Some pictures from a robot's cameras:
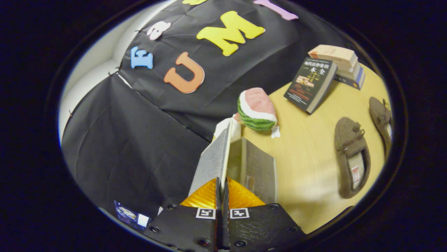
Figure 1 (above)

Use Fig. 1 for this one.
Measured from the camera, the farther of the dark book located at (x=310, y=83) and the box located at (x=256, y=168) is the dark book.
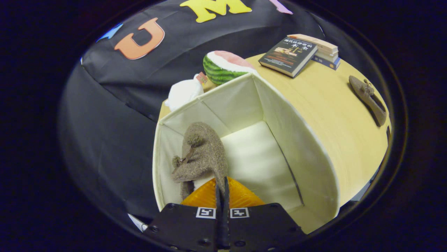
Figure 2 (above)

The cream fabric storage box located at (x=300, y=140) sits eleven centimetres from the camera.
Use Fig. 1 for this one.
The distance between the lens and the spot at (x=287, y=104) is forty-seven centimetres.
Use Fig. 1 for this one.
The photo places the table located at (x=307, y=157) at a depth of twenty-six centimetres.
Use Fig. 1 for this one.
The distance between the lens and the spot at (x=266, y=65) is fifty-six centimetres.
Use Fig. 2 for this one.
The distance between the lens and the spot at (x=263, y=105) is twenty-one centimetres.
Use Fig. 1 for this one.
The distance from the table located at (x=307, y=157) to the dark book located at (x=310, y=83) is thirty-two centimetres.
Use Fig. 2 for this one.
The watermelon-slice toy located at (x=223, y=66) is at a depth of twenty-eight centimetres.
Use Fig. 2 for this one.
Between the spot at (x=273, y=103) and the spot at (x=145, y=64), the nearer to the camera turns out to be the spot at (x=273, y=103).
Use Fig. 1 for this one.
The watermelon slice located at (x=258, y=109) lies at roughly forty-one centimetres from the camera.
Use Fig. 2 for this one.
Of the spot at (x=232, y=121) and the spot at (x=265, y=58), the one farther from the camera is the spot at (x=265, y=58).
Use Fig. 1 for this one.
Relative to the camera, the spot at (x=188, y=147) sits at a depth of one hundred centimetres.
